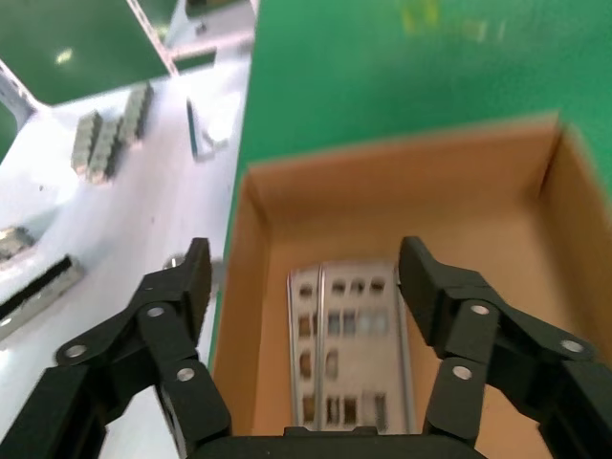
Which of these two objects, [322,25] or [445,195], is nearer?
[445,195]

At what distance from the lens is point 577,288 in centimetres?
21.9

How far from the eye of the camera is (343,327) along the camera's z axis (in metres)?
0.231

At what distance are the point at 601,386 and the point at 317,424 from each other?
145 mm

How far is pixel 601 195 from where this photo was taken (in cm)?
19.7

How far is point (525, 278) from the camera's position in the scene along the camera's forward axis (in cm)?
23.6

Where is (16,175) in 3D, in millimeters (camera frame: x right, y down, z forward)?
(-460, -86, 626)

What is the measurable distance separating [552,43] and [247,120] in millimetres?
251

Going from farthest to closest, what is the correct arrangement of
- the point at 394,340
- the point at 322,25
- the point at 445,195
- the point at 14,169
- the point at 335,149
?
the point at 14,169
the point at 322,25
the point at 335,149
the point at 445,195
the point at 394,340

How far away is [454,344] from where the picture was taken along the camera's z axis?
4.01 inches

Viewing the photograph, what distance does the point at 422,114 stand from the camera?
327mm

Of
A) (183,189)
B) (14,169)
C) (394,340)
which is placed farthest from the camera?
(14,169)

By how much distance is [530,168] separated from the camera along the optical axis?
9.72 inches

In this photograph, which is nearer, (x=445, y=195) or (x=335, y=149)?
(x=445, y=195)

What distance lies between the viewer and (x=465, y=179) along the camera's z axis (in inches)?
10.18

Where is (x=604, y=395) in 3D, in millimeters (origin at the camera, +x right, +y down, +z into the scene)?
(62, 34, 90)

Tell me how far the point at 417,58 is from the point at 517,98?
92 millimetres

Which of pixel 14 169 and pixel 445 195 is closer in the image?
pixel 445 195

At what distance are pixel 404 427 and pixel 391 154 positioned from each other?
0.148 m

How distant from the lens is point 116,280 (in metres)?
0.459

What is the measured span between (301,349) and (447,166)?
137 mm

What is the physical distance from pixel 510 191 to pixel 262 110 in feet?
0.706

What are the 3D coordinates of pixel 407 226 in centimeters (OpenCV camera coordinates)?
(6.4, -0.2, 27.1)
